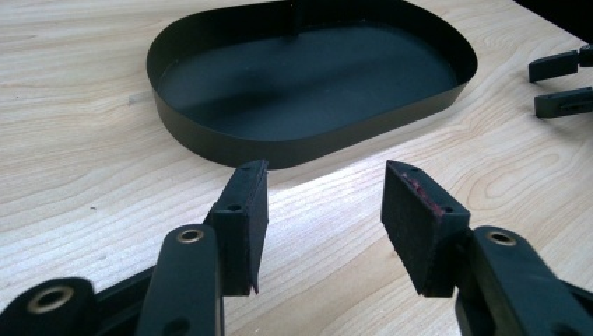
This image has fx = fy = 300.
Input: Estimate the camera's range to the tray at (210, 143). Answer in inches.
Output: about 7.2 in
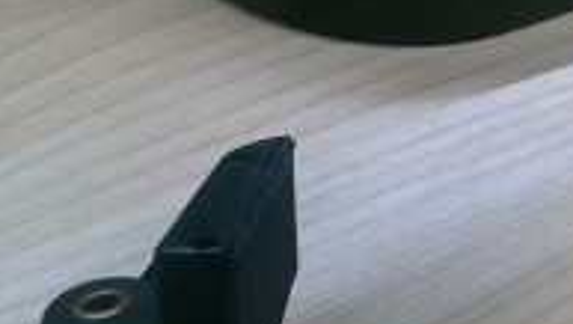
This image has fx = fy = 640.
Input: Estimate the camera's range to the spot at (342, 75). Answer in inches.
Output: about 5.9 in
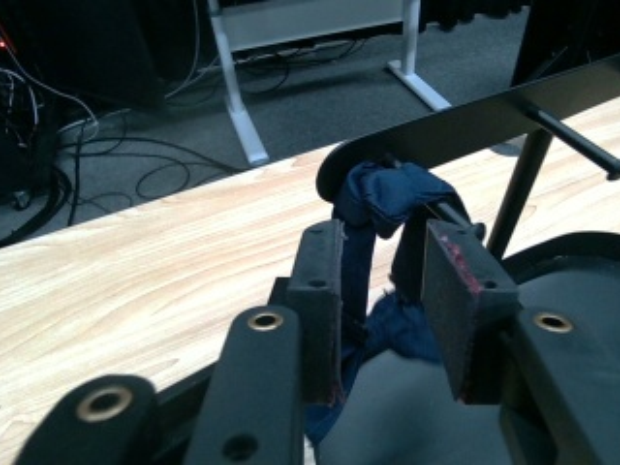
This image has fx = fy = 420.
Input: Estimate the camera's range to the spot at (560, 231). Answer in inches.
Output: about 13.7 in
